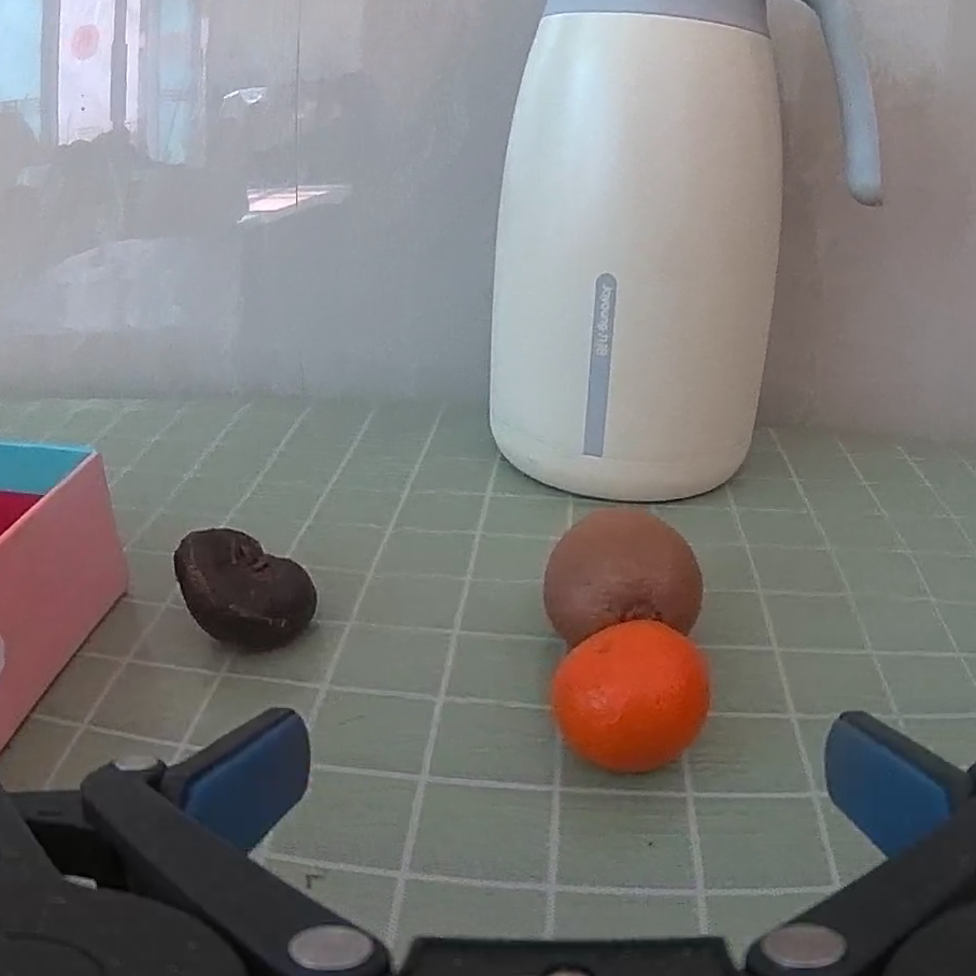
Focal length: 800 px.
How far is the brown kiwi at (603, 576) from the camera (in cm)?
23.9
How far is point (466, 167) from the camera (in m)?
0.40
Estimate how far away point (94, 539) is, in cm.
24.1
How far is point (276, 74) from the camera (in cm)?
37.6
